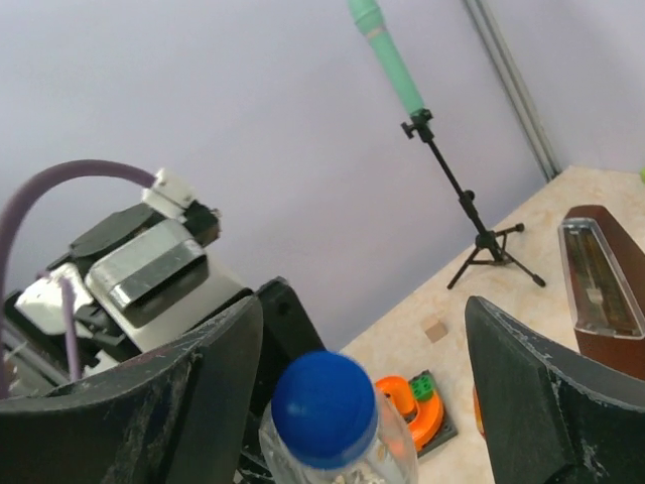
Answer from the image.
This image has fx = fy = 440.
> Could you tell me how far to the left or right the blue cap @ (324, 398) is from the fingers (cm)?
1.0cm left
> The blue-labelled bottle @ (336, 436) sideways from the fingers: how far (cm)?
0.7cm left
